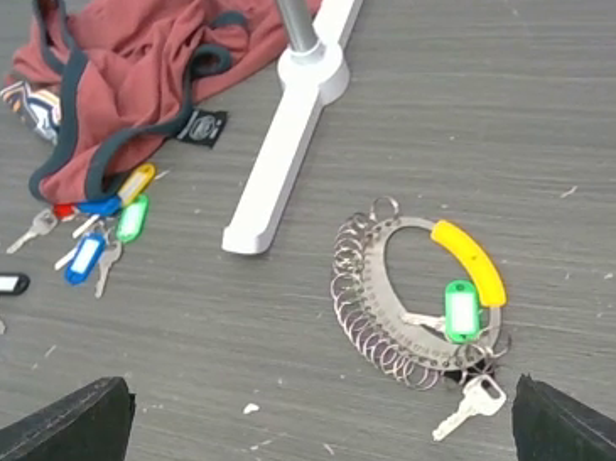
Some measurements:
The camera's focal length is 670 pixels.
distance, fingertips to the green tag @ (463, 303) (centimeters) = 31.6
